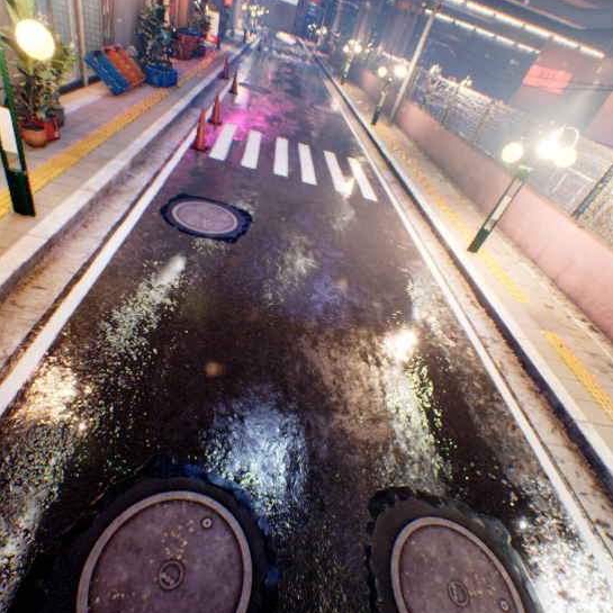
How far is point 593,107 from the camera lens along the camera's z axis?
99.4ft

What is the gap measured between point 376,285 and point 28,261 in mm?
4563

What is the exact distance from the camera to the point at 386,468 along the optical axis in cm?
326

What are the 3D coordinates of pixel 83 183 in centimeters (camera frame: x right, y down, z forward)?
(-327, -179, 517)

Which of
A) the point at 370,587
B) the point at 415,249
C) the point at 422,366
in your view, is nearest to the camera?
the point at 370,587

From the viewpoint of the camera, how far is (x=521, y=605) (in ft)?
8.86

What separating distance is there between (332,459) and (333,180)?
25.0 ft

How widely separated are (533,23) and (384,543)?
3674cm

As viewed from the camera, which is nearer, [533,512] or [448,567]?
[448,567]

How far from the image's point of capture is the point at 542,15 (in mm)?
26638

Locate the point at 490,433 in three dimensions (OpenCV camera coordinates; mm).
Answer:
(2005, 1399, 4005)

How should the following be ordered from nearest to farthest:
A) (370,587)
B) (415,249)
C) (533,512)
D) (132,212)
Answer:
(370,587), (533,512), (132,212), (415,249)

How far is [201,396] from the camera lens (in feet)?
10.7

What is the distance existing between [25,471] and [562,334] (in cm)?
695

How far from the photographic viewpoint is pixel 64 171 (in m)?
5.29

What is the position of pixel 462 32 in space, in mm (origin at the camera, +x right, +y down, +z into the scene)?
(23235, -41038, 57179)

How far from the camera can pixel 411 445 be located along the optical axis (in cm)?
354

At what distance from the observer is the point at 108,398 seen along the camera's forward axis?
295cm

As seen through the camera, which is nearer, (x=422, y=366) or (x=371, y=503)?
(x=371, y=503)

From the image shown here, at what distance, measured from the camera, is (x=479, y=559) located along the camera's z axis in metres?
2.87

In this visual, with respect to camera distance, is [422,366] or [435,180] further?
[435,180]

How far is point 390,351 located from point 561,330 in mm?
3305

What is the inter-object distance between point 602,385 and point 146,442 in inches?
225
